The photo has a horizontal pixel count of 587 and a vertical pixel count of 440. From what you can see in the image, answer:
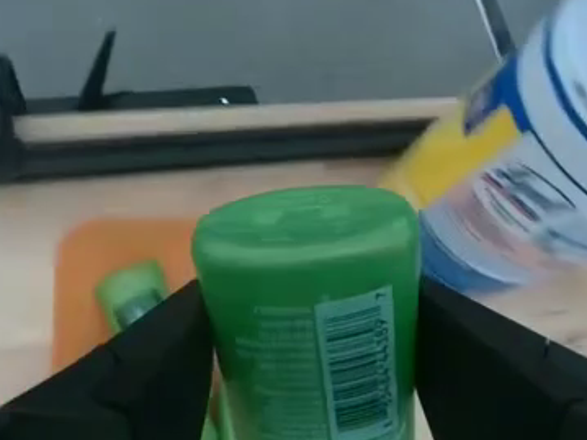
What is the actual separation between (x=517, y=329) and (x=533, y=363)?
0.012 metres

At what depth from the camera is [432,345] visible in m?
0.091

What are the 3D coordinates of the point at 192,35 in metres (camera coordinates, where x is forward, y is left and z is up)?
(1.415, 0.278, 0.505)

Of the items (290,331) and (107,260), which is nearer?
(290,331)

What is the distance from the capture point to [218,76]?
4.582ft

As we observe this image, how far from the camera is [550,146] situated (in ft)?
0.673

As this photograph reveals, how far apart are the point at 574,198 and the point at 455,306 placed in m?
0.149

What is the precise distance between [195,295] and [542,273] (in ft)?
0.761

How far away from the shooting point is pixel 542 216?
22.8 cm

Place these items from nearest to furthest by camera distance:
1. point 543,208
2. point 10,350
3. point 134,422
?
1. point 134,422
2. point 543,208
3. point 10,350

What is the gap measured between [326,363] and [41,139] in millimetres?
281

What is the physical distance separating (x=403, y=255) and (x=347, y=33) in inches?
62.38

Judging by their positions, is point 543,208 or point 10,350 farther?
point 10,350

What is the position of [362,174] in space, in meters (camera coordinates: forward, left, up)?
(0.373, -0.047, 0.032)

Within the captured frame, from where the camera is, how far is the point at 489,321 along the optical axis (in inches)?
3.36

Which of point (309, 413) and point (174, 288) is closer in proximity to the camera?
point (309, 413)

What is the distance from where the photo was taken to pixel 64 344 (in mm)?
288

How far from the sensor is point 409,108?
15.42 inches

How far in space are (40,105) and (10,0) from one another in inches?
47.72

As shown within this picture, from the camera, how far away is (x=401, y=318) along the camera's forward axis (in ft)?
0.284

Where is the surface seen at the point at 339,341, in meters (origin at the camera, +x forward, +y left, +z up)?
(0.082, -0.007, -0.018)

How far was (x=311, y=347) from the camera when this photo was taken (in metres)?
0.082

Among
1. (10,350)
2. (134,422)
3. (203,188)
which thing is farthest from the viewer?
(203,188)
